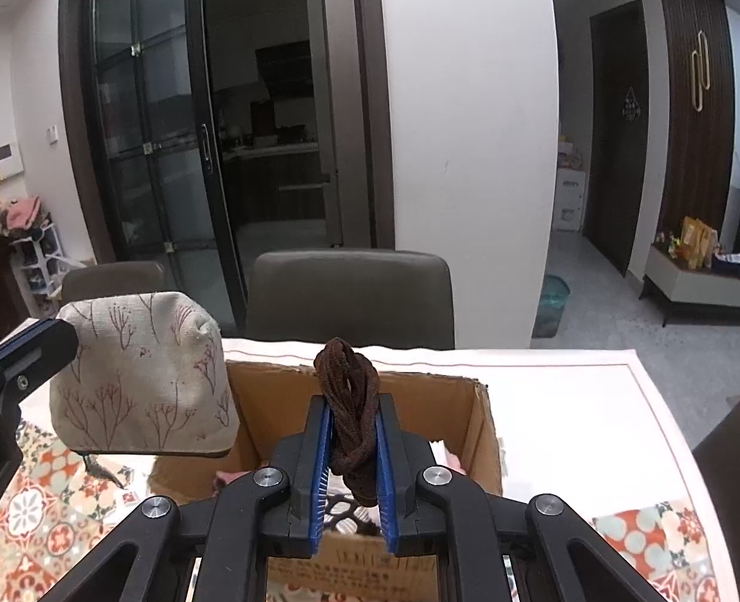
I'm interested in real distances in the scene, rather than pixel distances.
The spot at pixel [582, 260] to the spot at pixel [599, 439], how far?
approximately 264cm
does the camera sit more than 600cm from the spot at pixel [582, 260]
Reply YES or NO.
NO
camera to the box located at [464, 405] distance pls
approximately 29cm
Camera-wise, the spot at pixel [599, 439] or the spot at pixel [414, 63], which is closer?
the spot at pixel [599, 439]
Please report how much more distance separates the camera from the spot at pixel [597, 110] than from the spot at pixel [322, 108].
approximately 112cm
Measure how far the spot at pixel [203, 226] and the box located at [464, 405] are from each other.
approximately 157cm
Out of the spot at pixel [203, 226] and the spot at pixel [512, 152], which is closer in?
the spot at pixel [512, 152]
